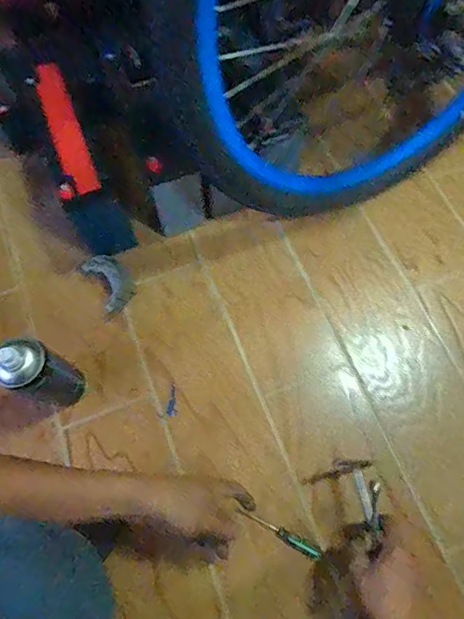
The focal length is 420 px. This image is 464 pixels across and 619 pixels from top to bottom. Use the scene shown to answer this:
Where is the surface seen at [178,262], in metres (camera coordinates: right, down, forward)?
(-0.094, -0.082, 0.743)

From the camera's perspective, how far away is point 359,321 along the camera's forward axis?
69.9 cm

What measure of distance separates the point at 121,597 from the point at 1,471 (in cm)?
30.9

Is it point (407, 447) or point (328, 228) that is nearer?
point (407, 447)

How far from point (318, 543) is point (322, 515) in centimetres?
3.6

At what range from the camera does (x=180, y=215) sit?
29.33 inches

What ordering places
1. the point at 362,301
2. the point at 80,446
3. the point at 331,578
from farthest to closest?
the point at 362,301 → the point at 80,446 → the point at 331,578

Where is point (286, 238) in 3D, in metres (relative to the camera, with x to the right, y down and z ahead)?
(0.097, -0.126, 0.751)

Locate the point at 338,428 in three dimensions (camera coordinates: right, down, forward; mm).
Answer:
(160, 179, 640)

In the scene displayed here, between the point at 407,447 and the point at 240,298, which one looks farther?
the point at 240,298

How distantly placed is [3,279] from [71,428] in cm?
29.7

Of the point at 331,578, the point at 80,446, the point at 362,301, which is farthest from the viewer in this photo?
the point at 362,301

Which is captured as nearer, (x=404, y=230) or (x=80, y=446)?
(x=80, y=446)

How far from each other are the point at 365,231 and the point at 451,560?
0.52 m

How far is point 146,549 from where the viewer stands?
57.7 centimetres

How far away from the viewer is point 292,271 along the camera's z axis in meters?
0.73

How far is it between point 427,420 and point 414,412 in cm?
2.1

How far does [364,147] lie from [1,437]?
0.74 meters

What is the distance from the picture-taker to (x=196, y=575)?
1.912ft

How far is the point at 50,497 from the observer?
38.8 cm

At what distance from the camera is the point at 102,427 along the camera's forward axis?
0.65 m

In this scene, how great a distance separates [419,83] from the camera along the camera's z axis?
2.185 feet

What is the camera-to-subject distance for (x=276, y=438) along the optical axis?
64.2 centimetres
